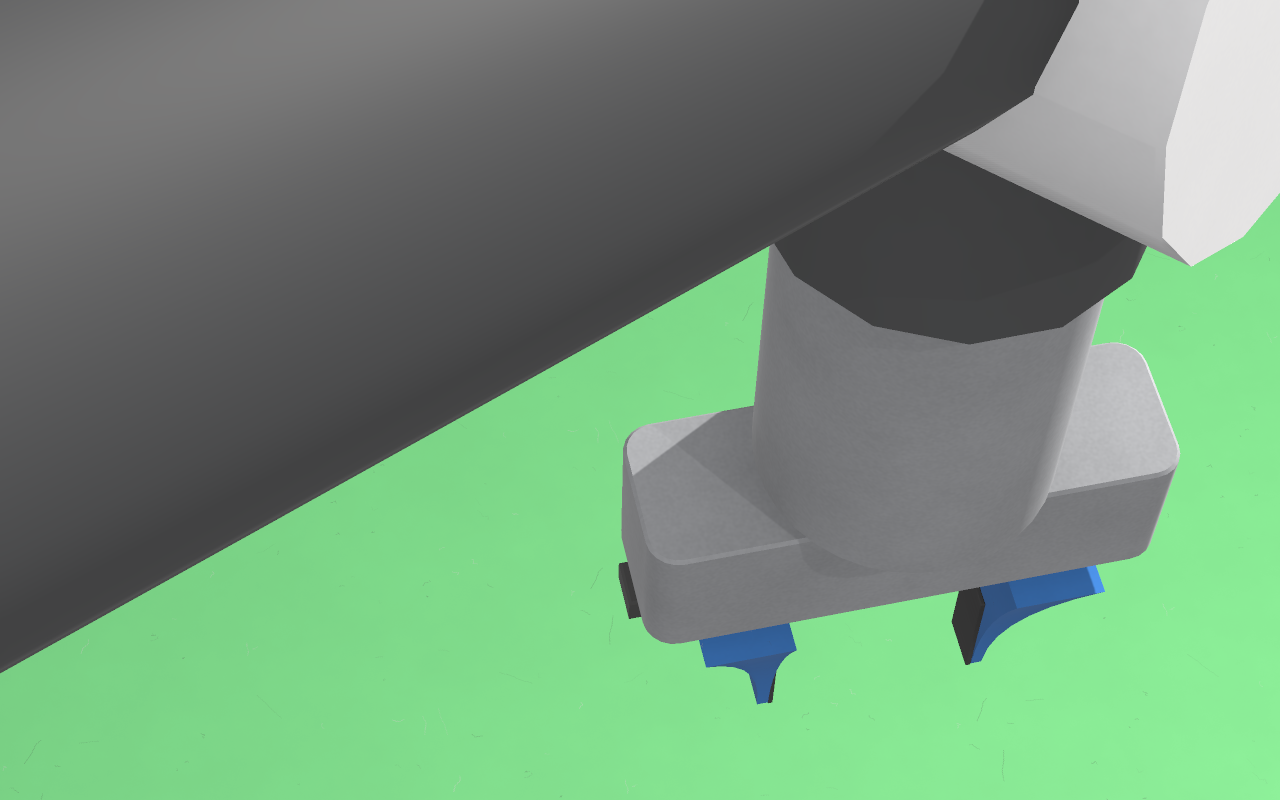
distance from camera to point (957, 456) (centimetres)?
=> It's roughly 42.2 cm from the lens.
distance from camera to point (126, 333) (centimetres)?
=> It's roughly 19.7 cm from the lens.
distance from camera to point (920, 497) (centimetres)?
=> It's roughly 43.2 cm from the lens.
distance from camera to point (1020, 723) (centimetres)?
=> It's roughly 181.6 cm from the lens.
